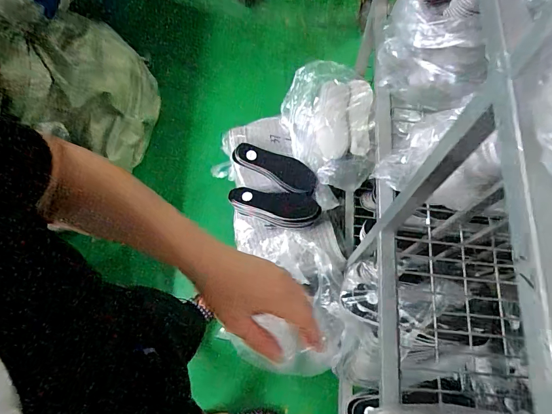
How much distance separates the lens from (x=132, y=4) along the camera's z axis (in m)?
1.676

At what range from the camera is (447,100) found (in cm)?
67.8

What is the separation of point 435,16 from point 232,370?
106.7 cm

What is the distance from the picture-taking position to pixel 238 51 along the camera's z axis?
1682mm

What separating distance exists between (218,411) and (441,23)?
109.7 cm

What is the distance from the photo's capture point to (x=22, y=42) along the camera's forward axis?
3.608 ft

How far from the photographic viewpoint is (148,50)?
176.4 cm

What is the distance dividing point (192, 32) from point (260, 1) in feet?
1.143

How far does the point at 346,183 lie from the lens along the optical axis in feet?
3.183

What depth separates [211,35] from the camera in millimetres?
1672

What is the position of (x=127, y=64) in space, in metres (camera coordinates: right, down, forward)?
(-0.515, -0.493, 1.288)

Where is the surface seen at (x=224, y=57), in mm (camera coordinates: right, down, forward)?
(-239, -692, 1719)

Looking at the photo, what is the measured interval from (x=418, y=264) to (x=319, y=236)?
289mm

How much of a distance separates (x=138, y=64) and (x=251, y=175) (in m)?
0.666

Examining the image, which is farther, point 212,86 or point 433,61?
point 212,86

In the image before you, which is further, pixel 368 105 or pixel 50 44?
pixel 50 44

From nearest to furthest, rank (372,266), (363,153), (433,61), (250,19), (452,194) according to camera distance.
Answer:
(452,194)
(433,61)
(372,266)
(363,153)
(250,19)

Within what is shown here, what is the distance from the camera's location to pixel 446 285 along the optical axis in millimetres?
732

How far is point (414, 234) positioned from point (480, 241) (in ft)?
0.380

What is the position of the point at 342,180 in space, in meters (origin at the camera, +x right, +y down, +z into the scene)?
(0.173, -0.069, 0.964)

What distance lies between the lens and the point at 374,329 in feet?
2.563

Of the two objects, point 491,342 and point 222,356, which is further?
point 222,356

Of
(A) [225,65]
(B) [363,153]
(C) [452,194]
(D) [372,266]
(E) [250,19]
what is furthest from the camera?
(A) [225,65]
